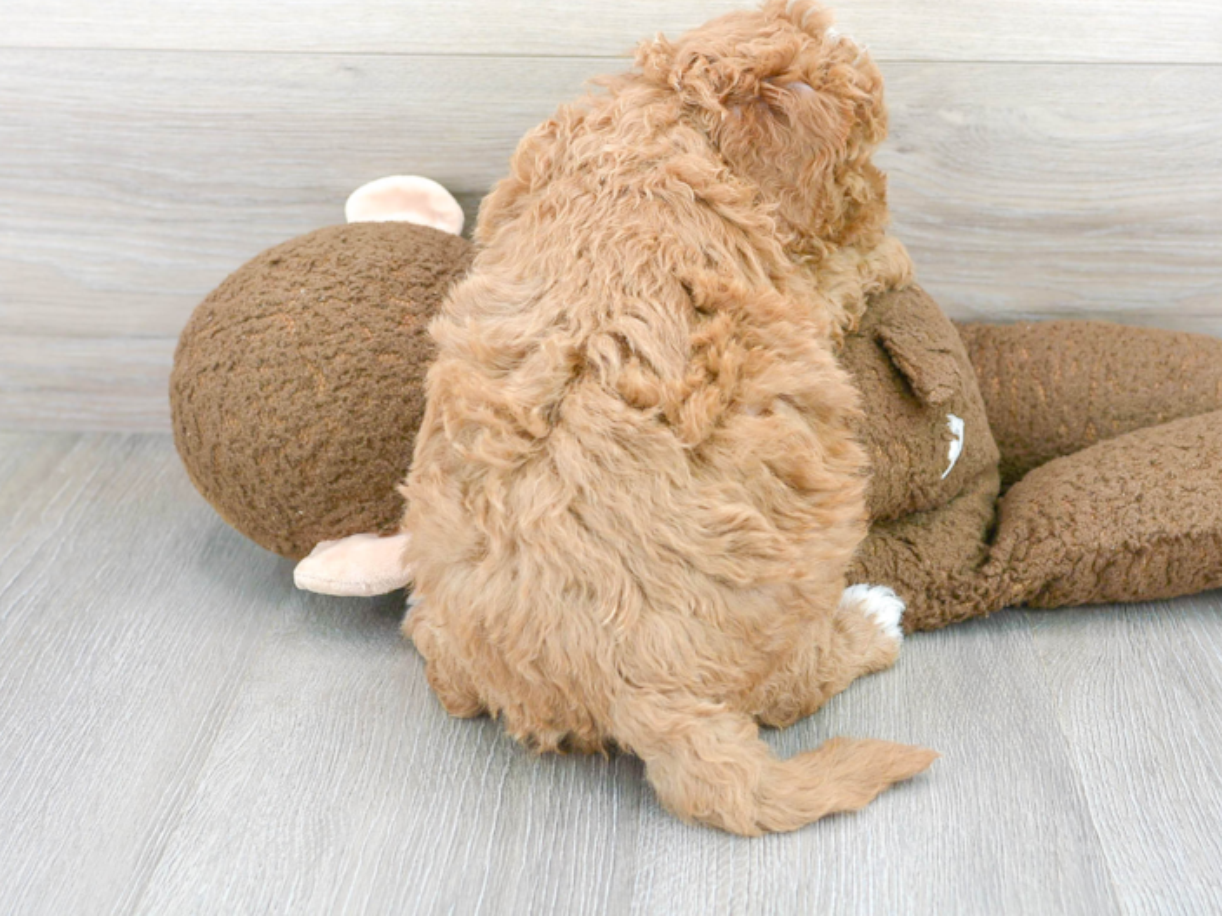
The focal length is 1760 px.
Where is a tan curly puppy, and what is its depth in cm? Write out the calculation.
Location: (670, 430)
Opposite edges: (663, 798), (704, 26)
Size in pixels = sqrt((704 - 663)^2 + (798 - 26)^2) = 773 px
True size: about 27.1 cm
Distance from the camera = focal length * true size / size in pixels = 1760 * 27.1 / 773 = 61.7 cm
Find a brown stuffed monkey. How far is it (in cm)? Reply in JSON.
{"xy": [934, 438], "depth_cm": 71.5}
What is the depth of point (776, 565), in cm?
61.3
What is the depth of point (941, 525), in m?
0.73
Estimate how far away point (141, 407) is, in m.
0.90
